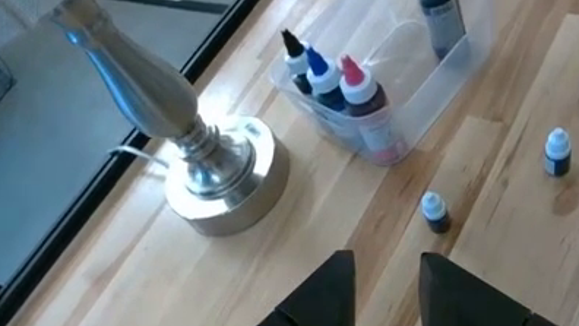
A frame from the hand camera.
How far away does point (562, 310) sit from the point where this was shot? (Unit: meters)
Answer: Somewhere near 0.309 metres.
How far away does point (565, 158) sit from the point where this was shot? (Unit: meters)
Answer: Somewhere near 0.347 metres.
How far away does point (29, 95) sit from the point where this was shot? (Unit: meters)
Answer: Somewhere near 2.878 metres.
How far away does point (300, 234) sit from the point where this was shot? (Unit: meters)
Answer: Somewhere near 0.445 metres.
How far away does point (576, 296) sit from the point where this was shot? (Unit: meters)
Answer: Somewhere near 0.310 metres.
